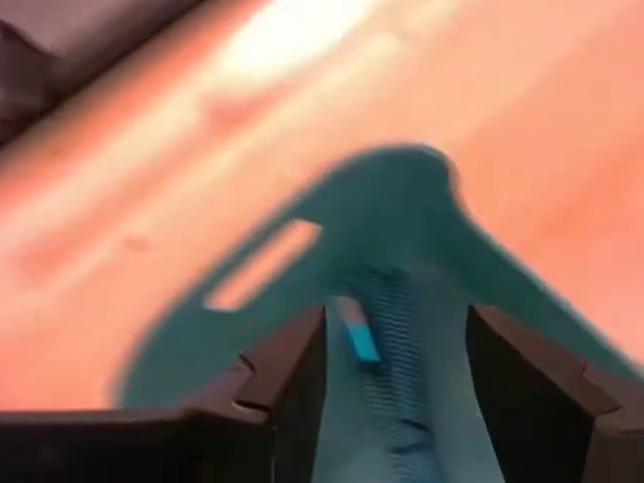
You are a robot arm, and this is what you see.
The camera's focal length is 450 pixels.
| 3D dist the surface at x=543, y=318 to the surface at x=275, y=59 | 0.22 m |
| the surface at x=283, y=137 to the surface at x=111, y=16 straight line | 0.15 m |
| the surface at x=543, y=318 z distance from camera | 0.19 m |
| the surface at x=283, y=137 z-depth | 0.27 m |
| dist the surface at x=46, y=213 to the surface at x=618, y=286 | 0.32 m |
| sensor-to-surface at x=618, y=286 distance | 0.20 m |
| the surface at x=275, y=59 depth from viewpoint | 0.29 m |
